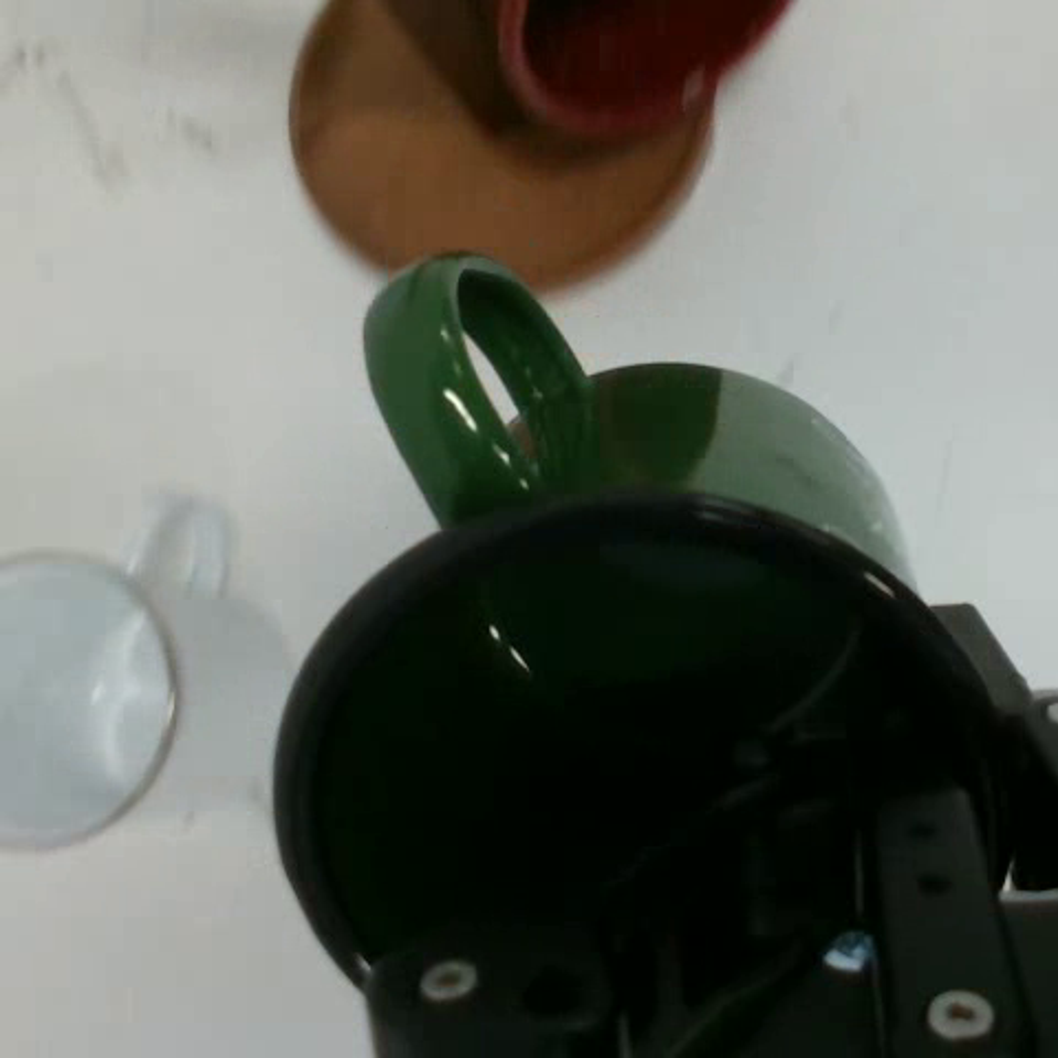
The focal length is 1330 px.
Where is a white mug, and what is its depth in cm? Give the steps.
Position in the image: (144, 682)
Opposite edges: (146, 523), (146, 823)
Apparent size = 823 - 523 = 300 px
Actual size ≈ 9.9 cm
Depth = focal length * actual size / apparent size = 1330 * 9.9 / 300 = 43.9 cm
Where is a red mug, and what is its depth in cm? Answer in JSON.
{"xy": [600, 67], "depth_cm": 39.8}
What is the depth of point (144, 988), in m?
0.429
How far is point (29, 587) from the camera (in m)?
0.383
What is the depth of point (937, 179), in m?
0.423
